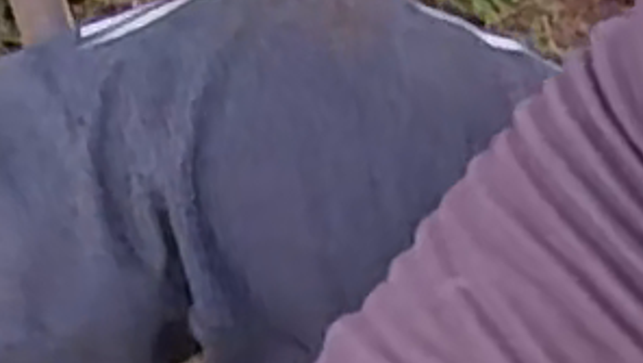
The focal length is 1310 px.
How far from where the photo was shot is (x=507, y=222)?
1.206 ft

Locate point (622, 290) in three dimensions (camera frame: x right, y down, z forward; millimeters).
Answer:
(81, 29, 369)

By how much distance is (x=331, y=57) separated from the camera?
49.4 cm

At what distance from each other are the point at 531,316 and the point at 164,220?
0.184m

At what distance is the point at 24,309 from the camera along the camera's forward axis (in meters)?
0.512

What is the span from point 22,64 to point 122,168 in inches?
2.65

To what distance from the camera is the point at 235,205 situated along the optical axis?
0.495m

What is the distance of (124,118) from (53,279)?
7.1 cm

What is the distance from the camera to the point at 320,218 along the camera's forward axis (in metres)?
0.500

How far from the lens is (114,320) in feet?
1.722

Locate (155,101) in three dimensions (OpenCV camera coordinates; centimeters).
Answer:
(-6.4, -3.1, 49.8)

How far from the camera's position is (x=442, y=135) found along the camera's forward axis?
497 millimetres

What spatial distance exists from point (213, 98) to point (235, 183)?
3.3 centimetres

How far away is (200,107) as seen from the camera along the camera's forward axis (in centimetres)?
49.0

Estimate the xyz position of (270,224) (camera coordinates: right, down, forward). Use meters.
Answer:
(-0.020, 0.016, 0.499)

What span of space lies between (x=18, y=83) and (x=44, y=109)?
19 millimetres

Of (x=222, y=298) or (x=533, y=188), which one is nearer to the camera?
(x=533, y=188)

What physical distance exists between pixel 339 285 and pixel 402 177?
50 mm

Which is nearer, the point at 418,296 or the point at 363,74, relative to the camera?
the point at 418,296

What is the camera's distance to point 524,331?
14.30 inches
